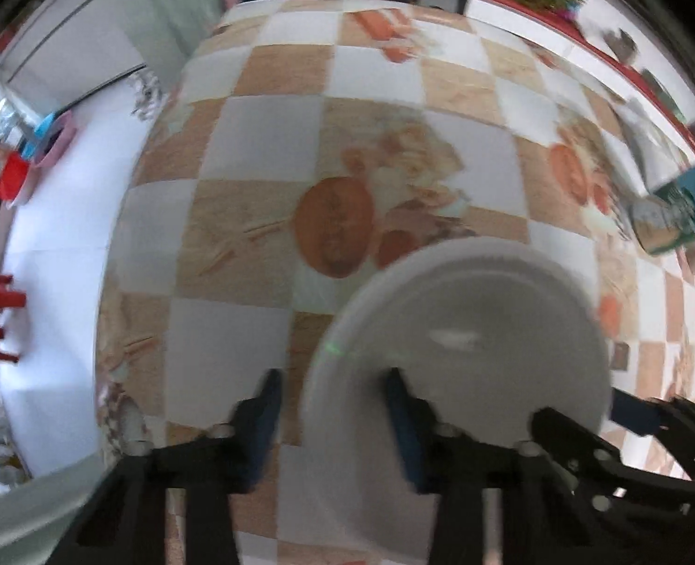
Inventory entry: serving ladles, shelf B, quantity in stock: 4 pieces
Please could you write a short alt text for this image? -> Black gripper jaws reach over a white dish on a checked tabletop.
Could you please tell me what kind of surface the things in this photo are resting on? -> They are resting on a table with a brown and white checked covering that has a printed pattern.
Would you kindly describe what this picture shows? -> A black gripper is held over a round white dish on a checked table, with a can-like object at the right edge and a pale floor with some red items off to the left.
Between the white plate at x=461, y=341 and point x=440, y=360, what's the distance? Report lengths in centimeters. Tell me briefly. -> Estimated: 1.4 cm.
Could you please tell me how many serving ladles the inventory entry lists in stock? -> 4 pieces
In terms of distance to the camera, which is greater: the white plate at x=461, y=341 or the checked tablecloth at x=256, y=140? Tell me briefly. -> The checked tablecloth, by depth.
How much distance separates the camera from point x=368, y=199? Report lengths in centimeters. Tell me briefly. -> The camera is 14.8 cm from point x=368, y=199.
